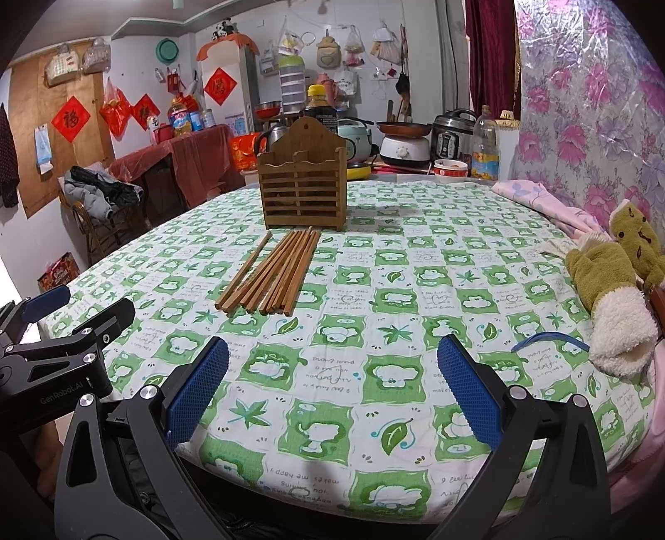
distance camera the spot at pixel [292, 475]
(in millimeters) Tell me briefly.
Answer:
Roughly 108 mm.
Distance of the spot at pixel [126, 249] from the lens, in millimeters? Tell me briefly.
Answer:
420 mm.
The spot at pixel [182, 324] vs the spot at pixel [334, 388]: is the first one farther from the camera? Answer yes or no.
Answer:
Yes.
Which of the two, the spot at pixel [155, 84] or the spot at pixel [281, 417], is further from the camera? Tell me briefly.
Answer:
the spot at pixel [155, 84]
